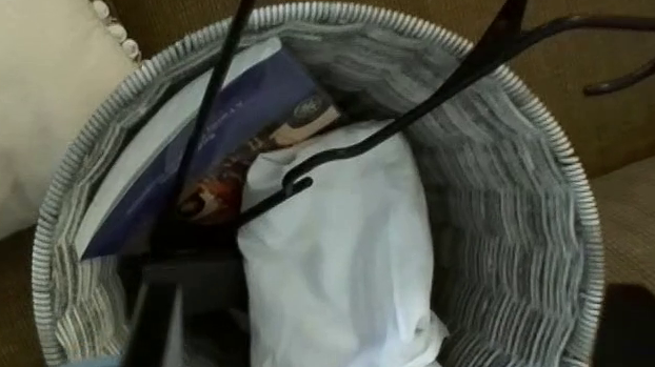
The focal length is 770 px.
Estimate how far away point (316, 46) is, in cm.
40.3
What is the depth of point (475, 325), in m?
0.482
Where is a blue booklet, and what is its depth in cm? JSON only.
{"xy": [245, 113], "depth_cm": 41.2}
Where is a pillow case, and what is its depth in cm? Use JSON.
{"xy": [344, 291], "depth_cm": 47.6}
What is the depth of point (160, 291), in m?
0.151
